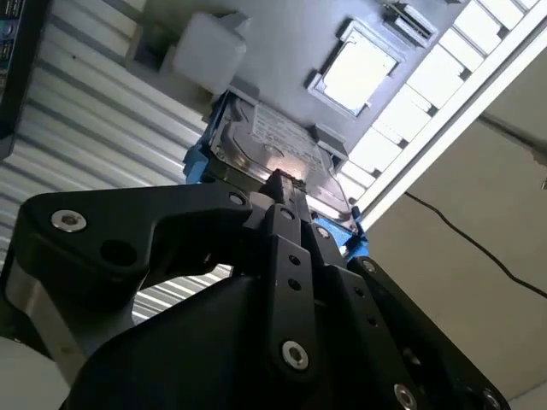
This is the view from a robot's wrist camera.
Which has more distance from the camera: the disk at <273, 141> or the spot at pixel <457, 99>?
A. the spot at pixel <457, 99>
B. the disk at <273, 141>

A

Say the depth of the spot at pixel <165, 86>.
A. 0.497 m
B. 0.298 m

B

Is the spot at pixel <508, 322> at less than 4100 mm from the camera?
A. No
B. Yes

B

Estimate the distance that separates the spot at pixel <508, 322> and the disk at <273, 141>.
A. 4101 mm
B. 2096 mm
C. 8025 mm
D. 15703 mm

B

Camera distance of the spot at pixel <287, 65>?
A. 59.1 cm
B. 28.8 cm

B

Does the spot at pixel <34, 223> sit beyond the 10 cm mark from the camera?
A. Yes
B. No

B

